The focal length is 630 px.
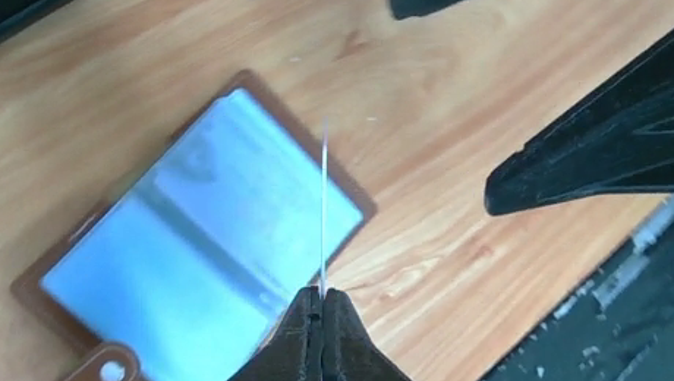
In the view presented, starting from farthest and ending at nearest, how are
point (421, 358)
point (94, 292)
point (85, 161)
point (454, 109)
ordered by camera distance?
point (454, 109) > point (421, 358) > point (85, 161) > point (94, 292)

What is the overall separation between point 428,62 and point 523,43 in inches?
3.04

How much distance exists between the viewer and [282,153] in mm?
326

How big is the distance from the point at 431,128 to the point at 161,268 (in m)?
0.179

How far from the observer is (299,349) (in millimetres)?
102

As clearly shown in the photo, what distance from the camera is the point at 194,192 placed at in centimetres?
30.3

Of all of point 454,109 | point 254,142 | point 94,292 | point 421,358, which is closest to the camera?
point 94,292

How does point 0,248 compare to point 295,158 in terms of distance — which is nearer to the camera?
point 0,248

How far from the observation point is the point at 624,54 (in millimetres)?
457

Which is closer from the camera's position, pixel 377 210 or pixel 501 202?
pixel 501 202

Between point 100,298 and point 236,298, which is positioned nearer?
point 100,298

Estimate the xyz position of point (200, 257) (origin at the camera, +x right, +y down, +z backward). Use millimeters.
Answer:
(-65, 32, -299)

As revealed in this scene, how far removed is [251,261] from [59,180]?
0.315 ft

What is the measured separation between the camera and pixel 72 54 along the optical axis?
30.0 cm

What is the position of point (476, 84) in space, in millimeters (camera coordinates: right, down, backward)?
(86, -65, -398)

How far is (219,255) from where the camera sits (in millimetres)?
303

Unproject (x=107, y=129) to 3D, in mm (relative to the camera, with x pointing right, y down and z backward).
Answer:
(-109, -29, -302)

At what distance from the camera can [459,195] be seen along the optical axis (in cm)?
37.9

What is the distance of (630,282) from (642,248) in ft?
0.089

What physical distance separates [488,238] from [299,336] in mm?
292

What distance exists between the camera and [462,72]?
394 millimetres

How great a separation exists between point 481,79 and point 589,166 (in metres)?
0.264

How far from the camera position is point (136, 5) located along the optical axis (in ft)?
1.040
